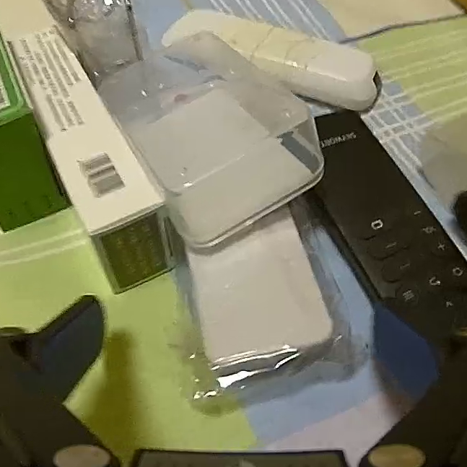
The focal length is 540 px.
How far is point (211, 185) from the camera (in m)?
0.19
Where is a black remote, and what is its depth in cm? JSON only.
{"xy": [395, 242], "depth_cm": 18.6}
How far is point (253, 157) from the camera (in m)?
0.20
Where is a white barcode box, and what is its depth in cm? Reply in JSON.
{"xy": [118, 203], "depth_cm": 16.7}
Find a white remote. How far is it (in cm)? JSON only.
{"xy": [330, 73], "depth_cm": 25.1}
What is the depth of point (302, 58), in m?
0.26
